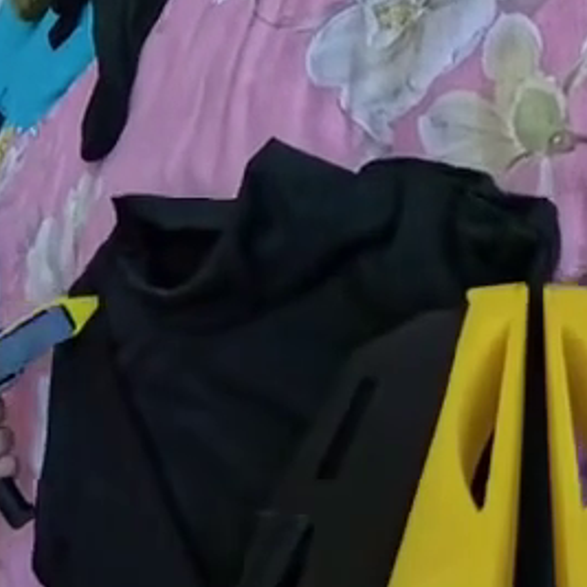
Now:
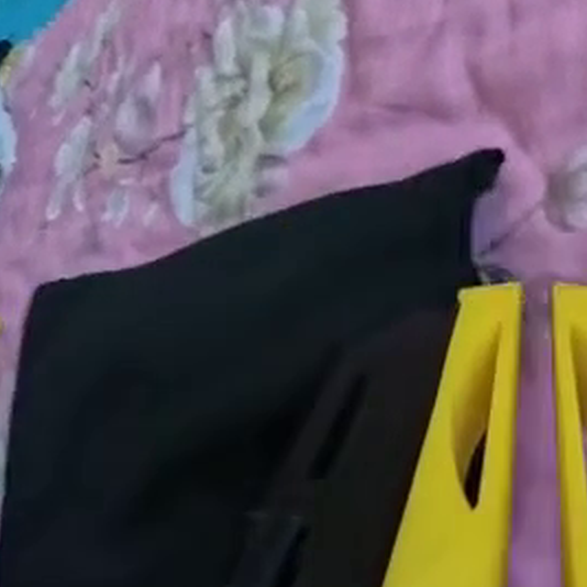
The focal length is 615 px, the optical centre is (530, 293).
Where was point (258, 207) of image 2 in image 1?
out of view
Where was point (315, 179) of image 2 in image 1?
out of view
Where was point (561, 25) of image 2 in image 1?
out of view
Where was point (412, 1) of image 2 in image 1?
out of view
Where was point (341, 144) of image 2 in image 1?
out of view
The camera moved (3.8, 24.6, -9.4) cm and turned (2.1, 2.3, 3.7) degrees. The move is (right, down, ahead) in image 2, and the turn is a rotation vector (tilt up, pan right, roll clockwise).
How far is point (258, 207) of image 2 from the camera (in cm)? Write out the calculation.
Match in image 1: out of view, so can't triangulate
Depth by eye ≈ 29.8 cm
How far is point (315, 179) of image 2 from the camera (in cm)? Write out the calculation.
Match in image 1: out of view, so can't triangulate
Depth by eye ≈ 27.8 cm
